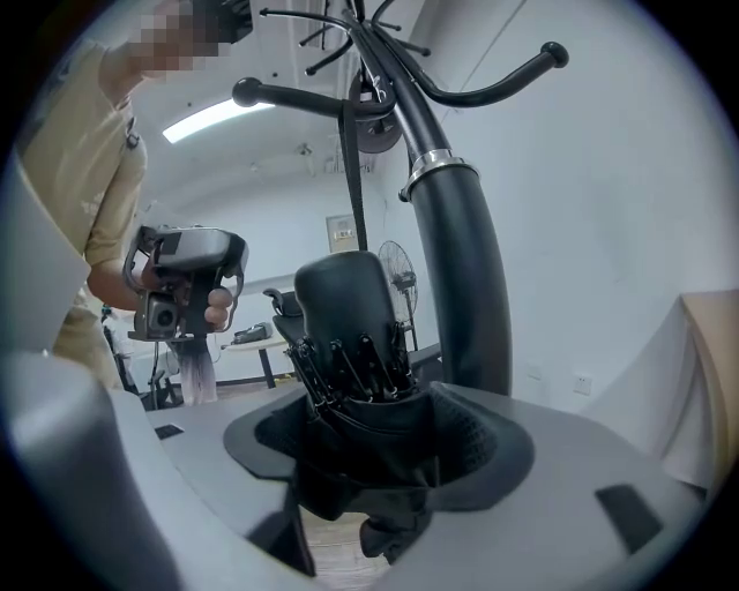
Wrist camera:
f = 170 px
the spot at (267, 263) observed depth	2.348 m
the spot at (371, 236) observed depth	2.657 m
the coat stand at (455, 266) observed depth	0.092 m
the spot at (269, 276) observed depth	2.351 m
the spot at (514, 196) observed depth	0.685 m
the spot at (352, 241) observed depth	2.628 m
